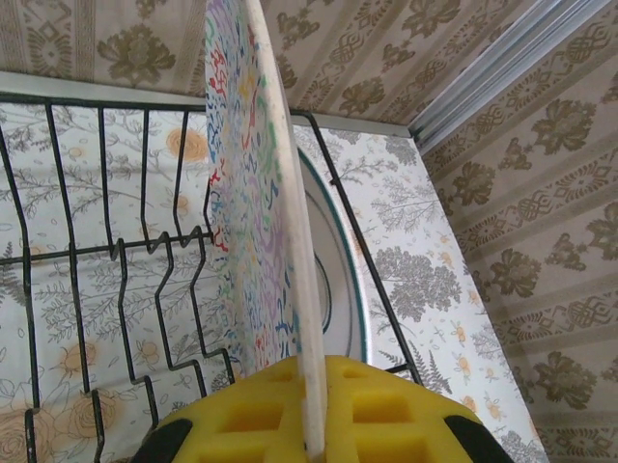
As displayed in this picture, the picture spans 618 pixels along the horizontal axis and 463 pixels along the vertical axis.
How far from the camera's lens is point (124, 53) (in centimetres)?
35.5

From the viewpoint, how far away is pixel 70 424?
0.24 metres

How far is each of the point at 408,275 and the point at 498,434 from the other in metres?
0.20

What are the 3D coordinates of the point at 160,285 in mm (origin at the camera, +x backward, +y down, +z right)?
(-296, 43, -119)

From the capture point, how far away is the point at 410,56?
46.7 centimetres

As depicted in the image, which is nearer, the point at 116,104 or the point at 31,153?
the point at 116,104

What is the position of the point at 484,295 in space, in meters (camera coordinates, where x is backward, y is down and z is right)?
(-0.551, 0.095, 0.253)

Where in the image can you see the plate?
[253,193]

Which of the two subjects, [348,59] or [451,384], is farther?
[348,59]

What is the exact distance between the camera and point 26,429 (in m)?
0.23

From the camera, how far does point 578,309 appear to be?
1.460ft

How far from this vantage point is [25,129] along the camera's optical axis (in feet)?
1.00

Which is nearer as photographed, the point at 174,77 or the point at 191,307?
the point at 191,307

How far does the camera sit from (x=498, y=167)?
1.713 feet

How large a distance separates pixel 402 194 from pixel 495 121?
0.573ft

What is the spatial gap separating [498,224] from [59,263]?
516mm

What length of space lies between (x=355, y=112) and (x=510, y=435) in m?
0.45

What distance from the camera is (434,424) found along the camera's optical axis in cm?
6.0
